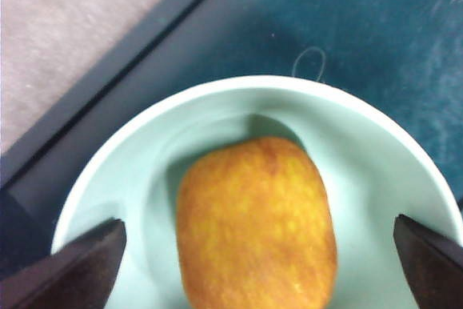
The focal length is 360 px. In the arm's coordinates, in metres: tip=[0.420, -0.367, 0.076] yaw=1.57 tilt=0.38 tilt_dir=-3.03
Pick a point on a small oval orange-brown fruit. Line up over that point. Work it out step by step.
Small oval orange-brown fruit: pixel (258, 261)
Where the gripper would land: (264, 226)
Offset right in the picture ≈ -0.001 m
Offset up in the picture ≈ -0.009 m
Picture right, in the arm's axes = (cos(yaw), sin(yaw)) = (cos(1.57), sin(1.57)) = (0.001, 1.000)
Picture up, in the arm's axes = (-sin(yaw), cos(yaw)) = (-1.000, 0.001)
Move = offset right · picture right + offset up · picture up = -0.001 · (0.001, 1.000) + (-0.009) · (-1.000, 0.001) = (0.009, -0.001) m
New position = tip + move = (0.420, -0.367) + (0.009, -0.001) = (0.429, -0.368) m
Length of the move = √(0.009² + (-0.001)²) = 0.009 m
Lined up before moving (within 0.02 m)? 0.009 < 0.02, so yes
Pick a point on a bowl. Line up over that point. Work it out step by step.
Bowl: pixel (379, 177)
Where the gripper would land: (264, 226)
Offset right in the picture ≈ 0.043 m
Offset up in the picture ≈ 0.015 m
Picture right, in the arm's axes = (cos(yaw), sin(yaw)) = (cos(1.57), sin(1.57)) = (0.001, 1.000)
Picture up, in the arm's axes = (-sin(yaw), cos(yaw)) = (-1.000, 0.001)
Move = offset right · picture right + offset up · picture up = 0.043 · (0.001, 1.000) + 0.015 · (-1.000, 0.001) = (-0.015, 0.043) m
New position = tip + move = (0.420, -0.367) + (-0.015, 0.043) = (0.405, -0.324) m
Length of the move = √((-0.015)² + 0.043²) = 0.046 m
Lined up before moving (within 0.02 m)? 0.046 ≥ 0.02, so no
